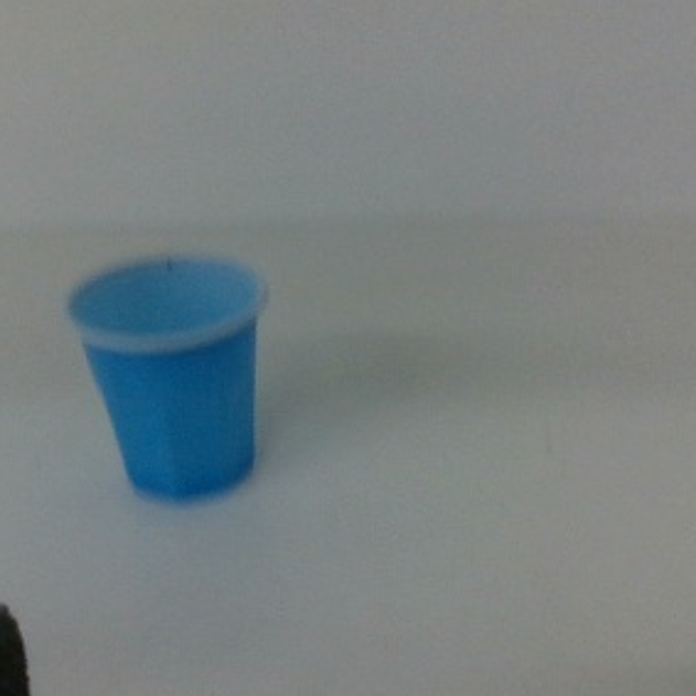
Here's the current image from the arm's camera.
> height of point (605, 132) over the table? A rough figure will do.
around 5 centimetres
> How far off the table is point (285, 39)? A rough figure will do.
around 10 centimetres
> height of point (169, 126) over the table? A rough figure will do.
around 6 centimetres
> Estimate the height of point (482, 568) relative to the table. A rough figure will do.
around 0 centimetres
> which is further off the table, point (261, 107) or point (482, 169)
point (261, 107)
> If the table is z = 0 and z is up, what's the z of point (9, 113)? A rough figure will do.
around 7 centimetres
